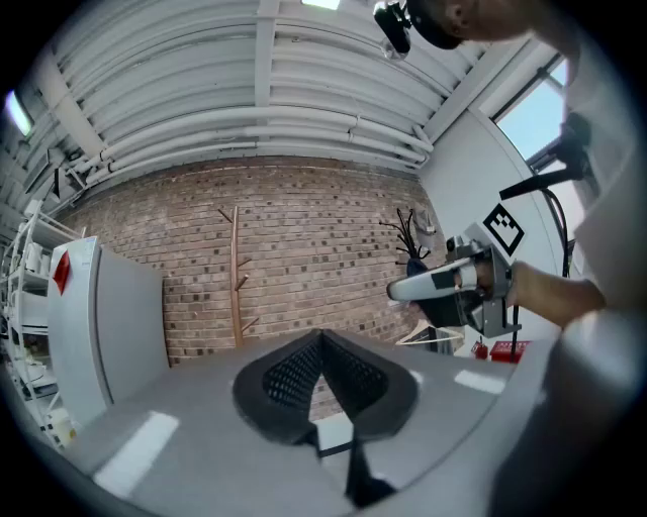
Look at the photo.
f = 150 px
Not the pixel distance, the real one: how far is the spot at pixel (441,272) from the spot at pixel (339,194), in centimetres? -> The spot at pixel (339,194) lies at a distance from the spot at pixel (441,272) of about 126.7 centimeters.
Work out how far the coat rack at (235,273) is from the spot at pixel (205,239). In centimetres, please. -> The spot at pixel (205,239) lies at a distance from the coat rack at (235,273) of about 56.0 centimeters.
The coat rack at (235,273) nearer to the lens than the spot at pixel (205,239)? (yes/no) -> Yes
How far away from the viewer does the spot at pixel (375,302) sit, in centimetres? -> The spot at pixel (375,302) has a depth from the camera of 107.7 centimeters.
